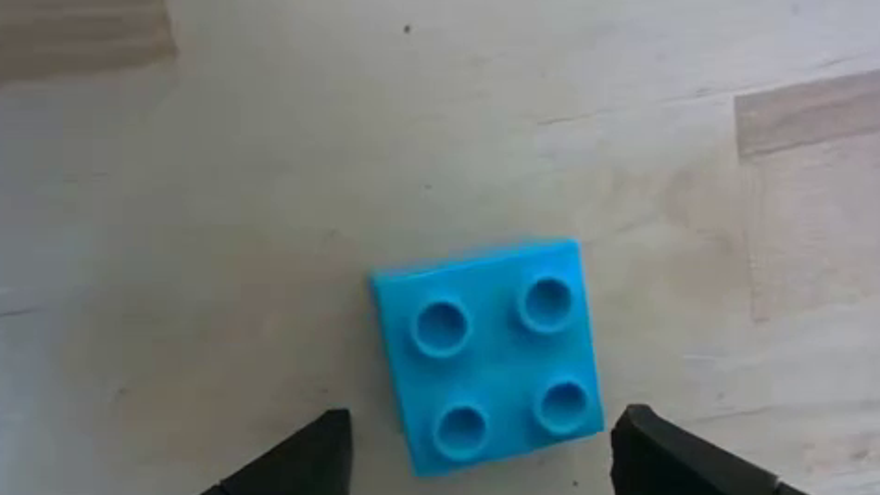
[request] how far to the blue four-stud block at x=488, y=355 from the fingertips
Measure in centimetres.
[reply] About 2.3 cm.
